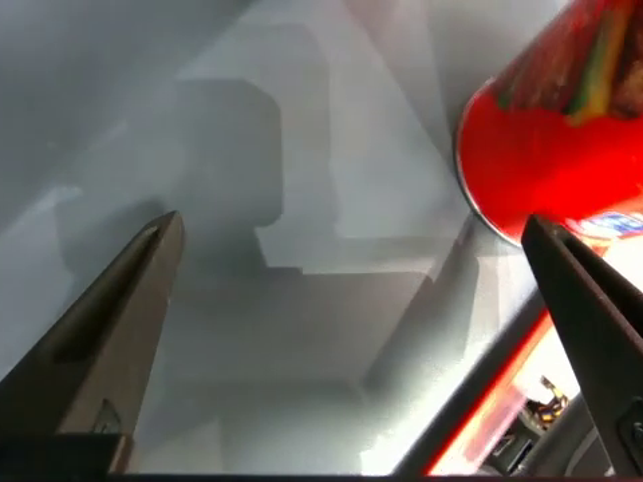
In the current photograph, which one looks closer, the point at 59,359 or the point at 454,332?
the point at 59,359

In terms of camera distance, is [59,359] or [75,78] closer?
[59,359]

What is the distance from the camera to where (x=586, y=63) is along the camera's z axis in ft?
0.33

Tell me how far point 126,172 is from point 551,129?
0.421ft

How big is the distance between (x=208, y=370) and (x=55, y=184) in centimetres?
7.9

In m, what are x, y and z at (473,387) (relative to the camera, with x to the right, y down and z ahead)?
(0.050, 0.048, 0.143)

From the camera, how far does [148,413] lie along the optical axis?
134 millimetres

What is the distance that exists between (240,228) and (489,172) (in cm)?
8.3

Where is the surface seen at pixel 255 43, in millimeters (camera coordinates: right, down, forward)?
(-23, -70, 157)

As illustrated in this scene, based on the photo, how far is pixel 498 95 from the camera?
5.31 inches

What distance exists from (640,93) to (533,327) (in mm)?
83

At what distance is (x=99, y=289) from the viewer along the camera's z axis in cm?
9.4

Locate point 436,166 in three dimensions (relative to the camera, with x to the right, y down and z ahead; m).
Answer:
(0.040, -0.026, 0.154)

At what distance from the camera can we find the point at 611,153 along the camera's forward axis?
0.333ft

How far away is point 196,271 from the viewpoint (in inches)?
5.63

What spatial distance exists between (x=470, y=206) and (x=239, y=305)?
8.5cm

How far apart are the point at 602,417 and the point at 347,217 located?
0.09 meters

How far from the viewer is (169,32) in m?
0.16

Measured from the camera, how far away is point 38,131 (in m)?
0.15

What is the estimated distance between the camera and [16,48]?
151 millimetres

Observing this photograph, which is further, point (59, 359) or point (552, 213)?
point (552, 213)
